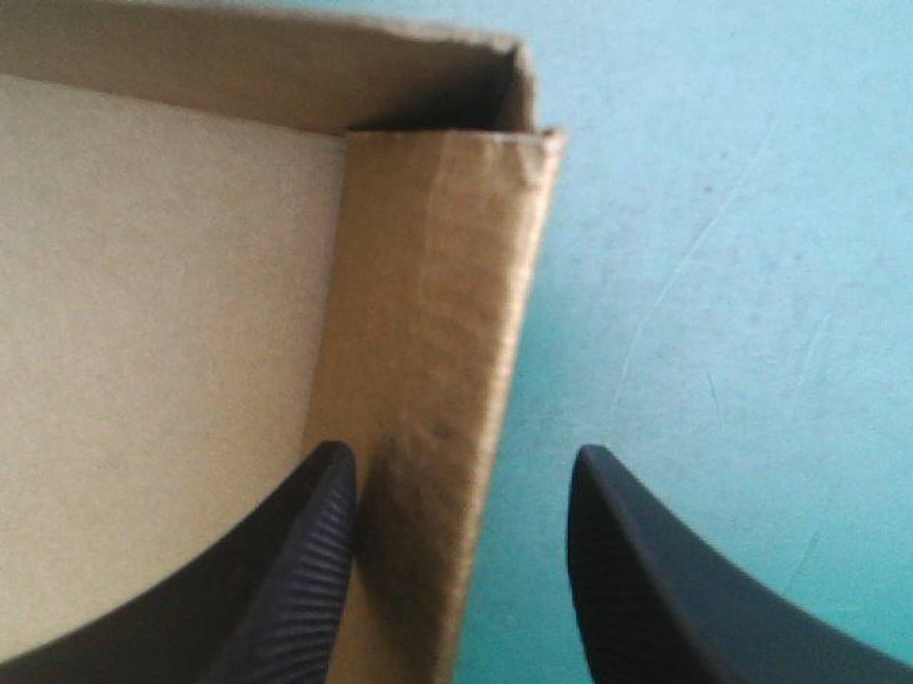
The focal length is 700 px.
Move the jaws to point at the box at pixel (274, 213): how far each way? Reply in plain English. The sideways and vertical offset from the gripper's axis to the box at pixel (274, 213) is 1.9 inches to the left and 1.2 inches up.
Camera distance of the box at pixel (274, 213)? Reply in plain English. The distance from the camera to the box at pixel (274, 213) is 7.3 inches.
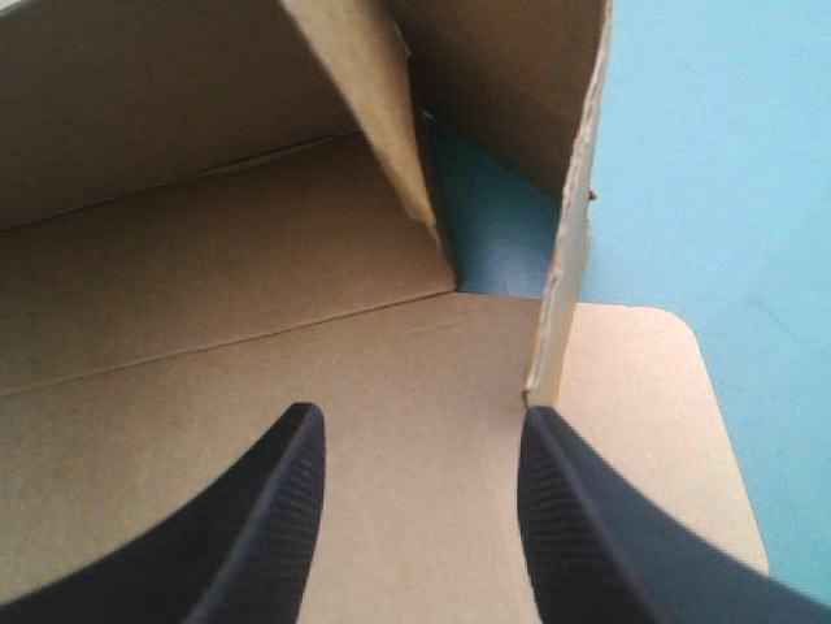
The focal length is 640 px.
Camera distance of the box at pixel (226, 252)? Reply in plain English. The distance from the camera to the box at pixel (226, 252) is 13.0 inches.
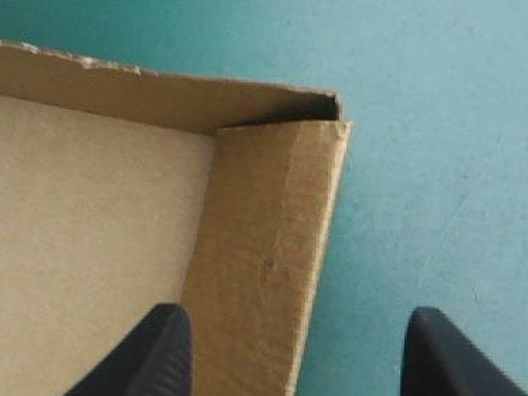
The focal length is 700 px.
Camera distance of the box at pixel (31, 196)? Reply in plain English. The distance from the camera to the box at pixel (31, 196) is 12.5 inches.
